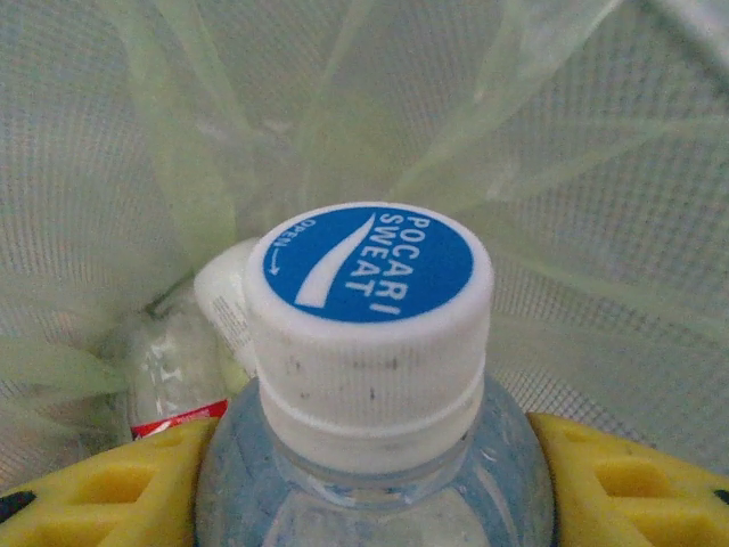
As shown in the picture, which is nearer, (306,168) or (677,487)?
(677,487)

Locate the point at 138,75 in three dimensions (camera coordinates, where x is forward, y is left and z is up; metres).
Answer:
(0.139, 0.072, 0.063)

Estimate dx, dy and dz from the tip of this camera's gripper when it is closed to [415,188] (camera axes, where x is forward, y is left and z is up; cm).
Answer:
(7.4, -1.7, 6.7)

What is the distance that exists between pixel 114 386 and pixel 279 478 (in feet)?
0.88

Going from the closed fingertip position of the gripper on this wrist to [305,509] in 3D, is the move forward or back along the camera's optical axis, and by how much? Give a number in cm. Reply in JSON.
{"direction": "back", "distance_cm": 3.3}

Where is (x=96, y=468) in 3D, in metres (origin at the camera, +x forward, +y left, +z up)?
(0.068, 0.042, -0.030)

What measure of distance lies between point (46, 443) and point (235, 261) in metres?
0.13

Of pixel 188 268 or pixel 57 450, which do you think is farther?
pixel 188 268

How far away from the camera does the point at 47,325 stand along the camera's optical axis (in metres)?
0.21

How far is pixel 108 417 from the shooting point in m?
0.29

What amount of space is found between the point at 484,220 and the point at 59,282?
0.19 meters

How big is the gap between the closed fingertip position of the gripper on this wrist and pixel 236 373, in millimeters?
213

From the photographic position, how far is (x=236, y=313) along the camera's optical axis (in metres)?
0.26

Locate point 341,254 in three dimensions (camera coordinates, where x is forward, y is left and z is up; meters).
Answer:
(0.062, 0.003, 0.003)

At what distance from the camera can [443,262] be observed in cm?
6.0

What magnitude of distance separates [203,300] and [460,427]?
229 mm

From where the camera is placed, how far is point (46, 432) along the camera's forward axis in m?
0.23

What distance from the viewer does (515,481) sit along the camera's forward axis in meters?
0.07

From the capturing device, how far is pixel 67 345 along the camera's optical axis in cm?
23.3

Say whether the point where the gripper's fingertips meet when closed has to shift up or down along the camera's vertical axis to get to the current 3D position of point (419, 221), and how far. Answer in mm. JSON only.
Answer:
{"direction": "up", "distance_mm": 44}

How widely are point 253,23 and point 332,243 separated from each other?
0.327ft

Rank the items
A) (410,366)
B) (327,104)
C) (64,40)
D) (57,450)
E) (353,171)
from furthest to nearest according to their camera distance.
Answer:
(57,450) > (353,171) > (327,104) > (64,40) > (410,366)

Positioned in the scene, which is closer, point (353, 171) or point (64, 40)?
point (64, 40)

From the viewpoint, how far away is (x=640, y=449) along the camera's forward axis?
0.234 feet

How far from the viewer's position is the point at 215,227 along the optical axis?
9.97 inches

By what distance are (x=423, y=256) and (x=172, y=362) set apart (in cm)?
25.6

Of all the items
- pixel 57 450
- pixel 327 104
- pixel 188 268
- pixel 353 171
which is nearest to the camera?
pixel 327 104
